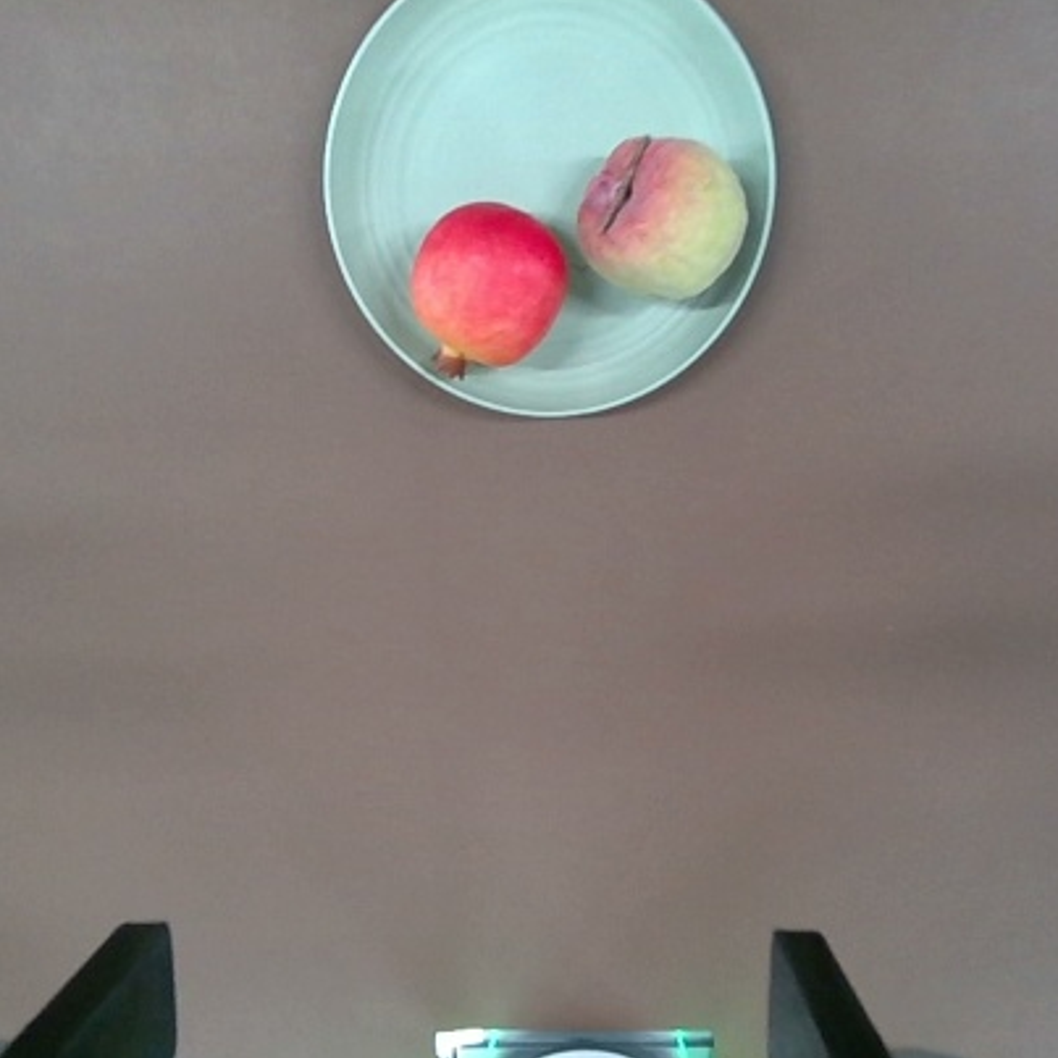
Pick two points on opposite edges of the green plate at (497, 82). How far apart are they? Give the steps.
Physical size: about 22.6 cm
Edge pixels: (324, 183), (773, 183)
Apparent size = 773 - 324 = 449 px
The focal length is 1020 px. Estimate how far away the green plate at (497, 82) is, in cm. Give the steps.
Distance from the camera = focal length * physical size / apparent size = 1020 * 22.6 / 449 = 51.3 cm
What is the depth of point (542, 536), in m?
0.591
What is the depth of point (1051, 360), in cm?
54.7
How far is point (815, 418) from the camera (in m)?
0.562
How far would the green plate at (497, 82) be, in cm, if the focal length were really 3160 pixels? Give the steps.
Distance from the camera = focal length * physical size / apparent size = 3160 * 22.6 / 449 = 159.1 cm
